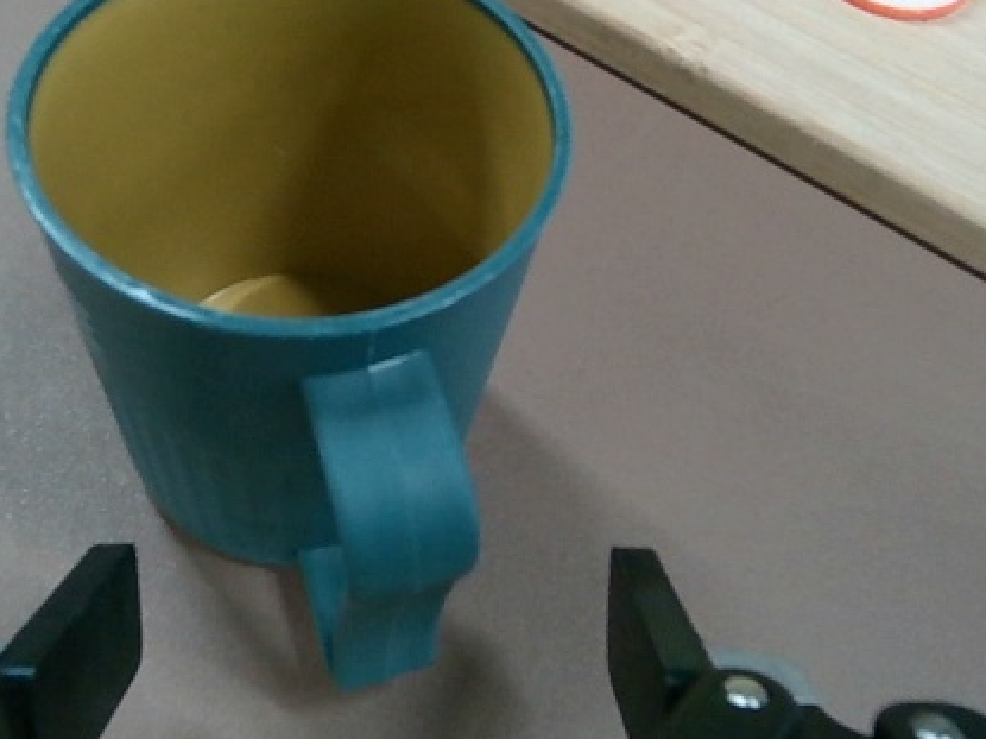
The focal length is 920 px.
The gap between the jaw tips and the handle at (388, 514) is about 6.0 cm.
